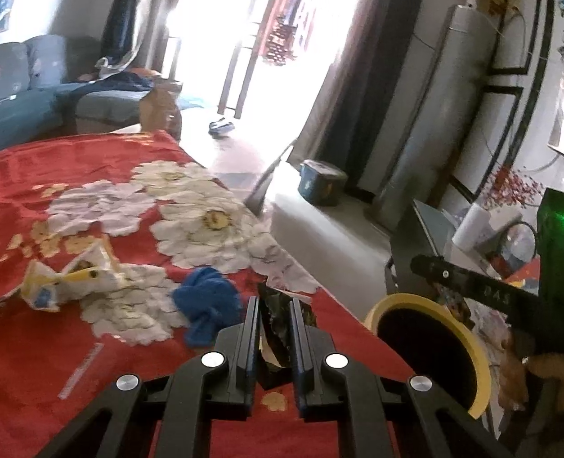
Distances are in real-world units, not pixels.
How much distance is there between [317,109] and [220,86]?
1.011 metres

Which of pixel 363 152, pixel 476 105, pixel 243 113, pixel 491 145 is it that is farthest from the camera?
pixel 243 113

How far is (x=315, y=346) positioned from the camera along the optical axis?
0.271 ft

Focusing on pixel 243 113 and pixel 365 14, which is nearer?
pixel 365 14

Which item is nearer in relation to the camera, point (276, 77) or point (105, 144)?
point (105, 144)

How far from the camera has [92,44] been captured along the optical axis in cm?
186.4

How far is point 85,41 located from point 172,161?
2884mm

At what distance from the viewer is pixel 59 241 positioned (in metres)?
0.243

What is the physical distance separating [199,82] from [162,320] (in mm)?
2683

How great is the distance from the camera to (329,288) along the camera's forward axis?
1.243 meters

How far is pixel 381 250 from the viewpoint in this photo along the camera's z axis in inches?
65.77

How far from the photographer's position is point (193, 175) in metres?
0.468

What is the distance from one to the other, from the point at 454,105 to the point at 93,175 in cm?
194.2

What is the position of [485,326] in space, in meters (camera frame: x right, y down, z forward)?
(0.543, 0.250, 0.551)

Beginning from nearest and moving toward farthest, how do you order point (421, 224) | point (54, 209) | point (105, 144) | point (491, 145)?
point (54, 209), point (105, 144), point (421, 224), point (491, 145)

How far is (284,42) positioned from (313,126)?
4.195ft

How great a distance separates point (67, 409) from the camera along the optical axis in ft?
0.359

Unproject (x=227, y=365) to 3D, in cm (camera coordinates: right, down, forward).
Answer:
(-1.6, 3.9, 7.1)

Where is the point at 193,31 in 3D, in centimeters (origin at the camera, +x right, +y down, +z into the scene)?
(-83.1, -191.7, 206.1)

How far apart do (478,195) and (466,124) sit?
58.7 centimetres

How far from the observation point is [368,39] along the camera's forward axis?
156.3cm

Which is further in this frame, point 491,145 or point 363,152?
point 363,152

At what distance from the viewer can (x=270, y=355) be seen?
4.03 inches
